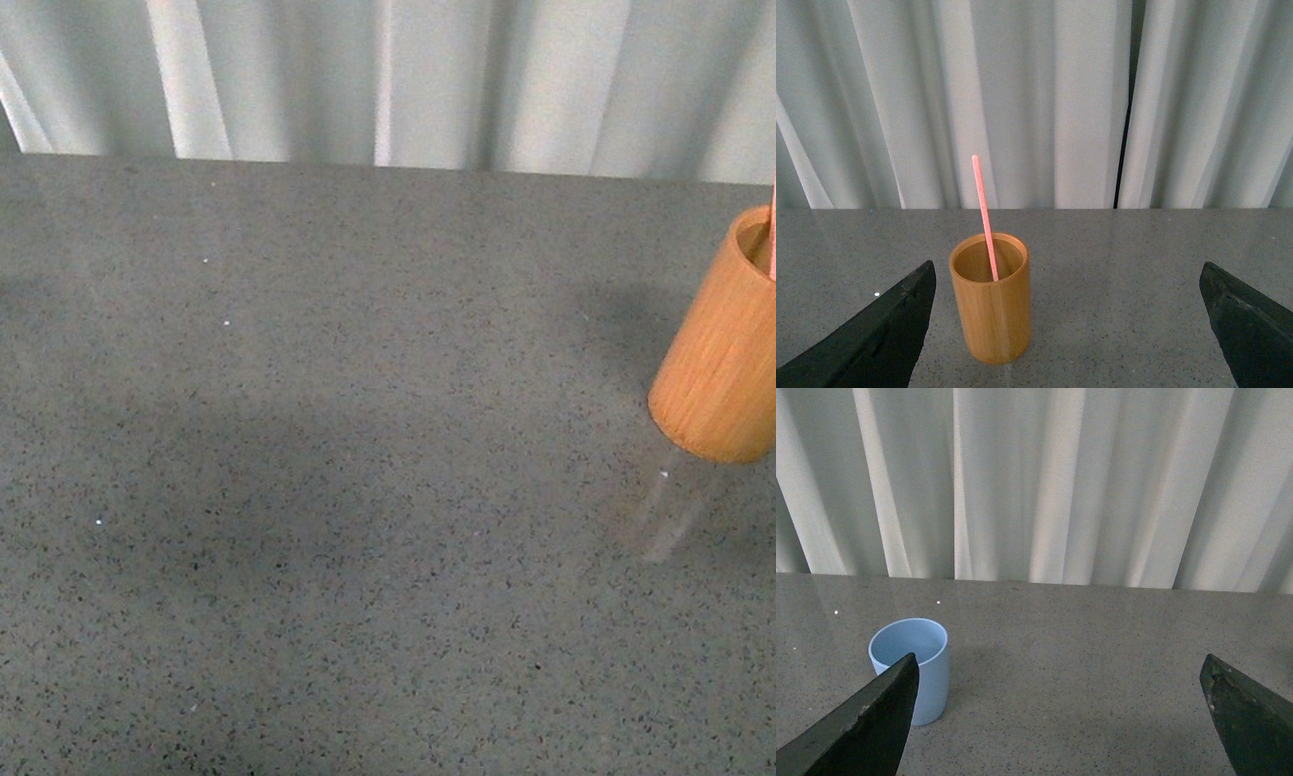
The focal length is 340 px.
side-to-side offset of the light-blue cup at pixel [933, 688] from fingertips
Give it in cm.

Left 10.5 centimetres

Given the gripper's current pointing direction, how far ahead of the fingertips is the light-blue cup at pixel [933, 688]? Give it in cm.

18.0 centimetres

